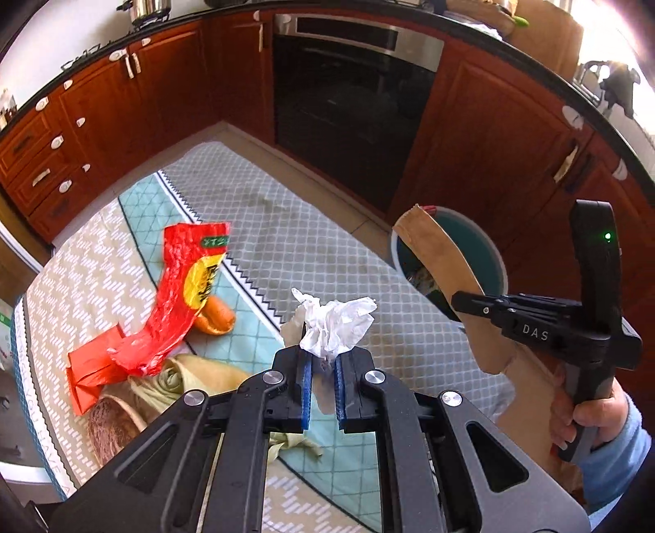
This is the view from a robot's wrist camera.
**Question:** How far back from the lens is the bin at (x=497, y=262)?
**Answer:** That's 386 mm.

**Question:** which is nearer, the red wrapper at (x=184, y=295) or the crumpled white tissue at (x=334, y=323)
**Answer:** I'd say the crumpled white tissue.

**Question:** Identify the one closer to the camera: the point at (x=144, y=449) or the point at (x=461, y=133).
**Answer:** The point at (x=144, y=449) is closest.

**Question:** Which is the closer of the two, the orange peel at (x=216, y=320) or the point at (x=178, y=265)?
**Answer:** It looks like the orange peel at (x=216, y=320) is nearer.

